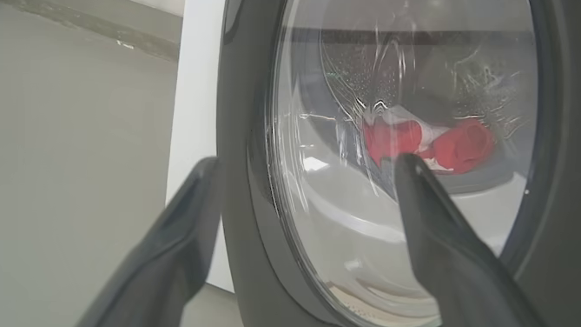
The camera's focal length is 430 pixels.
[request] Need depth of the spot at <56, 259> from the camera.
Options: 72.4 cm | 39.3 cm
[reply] 72.4 cm
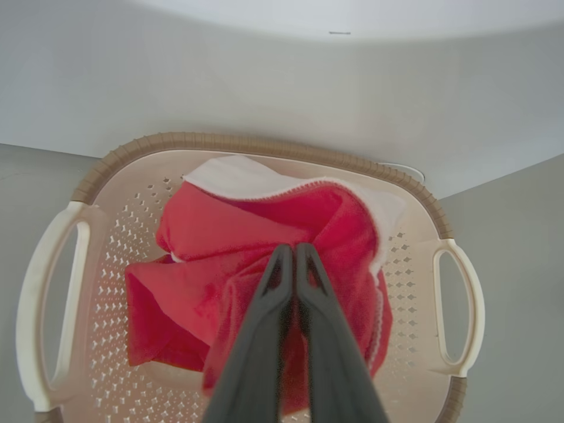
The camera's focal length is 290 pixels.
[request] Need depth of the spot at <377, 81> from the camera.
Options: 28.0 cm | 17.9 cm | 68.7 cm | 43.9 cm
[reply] 17.9 cm
